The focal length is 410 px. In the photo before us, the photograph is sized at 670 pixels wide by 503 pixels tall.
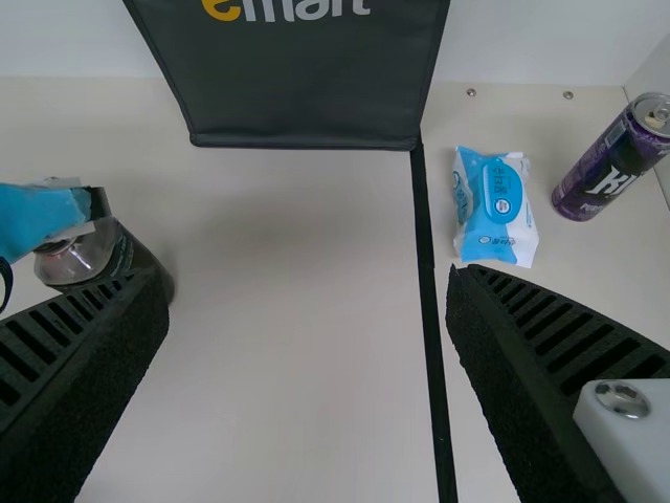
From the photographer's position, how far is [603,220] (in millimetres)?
498

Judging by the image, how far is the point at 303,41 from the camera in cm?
39.5

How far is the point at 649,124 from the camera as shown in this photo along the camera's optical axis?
368 mm

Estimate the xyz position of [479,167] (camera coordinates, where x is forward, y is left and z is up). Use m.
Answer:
(0.460, -0.162, 0.094)

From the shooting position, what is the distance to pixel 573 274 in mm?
468

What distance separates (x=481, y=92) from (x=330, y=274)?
1.153ft

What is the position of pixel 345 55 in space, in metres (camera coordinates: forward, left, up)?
(0.411, -0.010, 0.197)

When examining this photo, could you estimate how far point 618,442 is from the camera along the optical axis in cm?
5.6

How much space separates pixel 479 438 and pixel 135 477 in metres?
0.325

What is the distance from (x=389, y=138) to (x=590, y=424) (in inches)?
19.61

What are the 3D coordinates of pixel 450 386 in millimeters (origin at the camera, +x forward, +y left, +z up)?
(413, -116, -136)

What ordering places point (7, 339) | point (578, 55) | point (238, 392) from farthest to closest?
point (578, 55)
point (238, 392)
point (7, 339)

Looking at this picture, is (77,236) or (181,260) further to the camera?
(181,260)

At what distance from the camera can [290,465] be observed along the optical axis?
380 mm

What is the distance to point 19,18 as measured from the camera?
50.7 cm

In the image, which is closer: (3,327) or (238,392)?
(3,327)

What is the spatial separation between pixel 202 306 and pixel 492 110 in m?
0.461

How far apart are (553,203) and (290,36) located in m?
0.363

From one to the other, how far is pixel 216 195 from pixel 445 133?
0.311 meters

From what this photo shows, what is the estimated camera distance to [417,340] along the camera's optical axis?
432mm

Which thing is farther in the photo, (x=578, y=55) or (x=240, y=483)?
(x=578, y=55)

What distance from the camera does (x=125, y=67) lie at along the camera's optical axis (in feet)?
1.878

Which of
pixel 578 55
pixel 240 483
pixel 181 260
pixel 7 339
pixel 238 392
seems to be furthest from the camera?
pixel 578 55
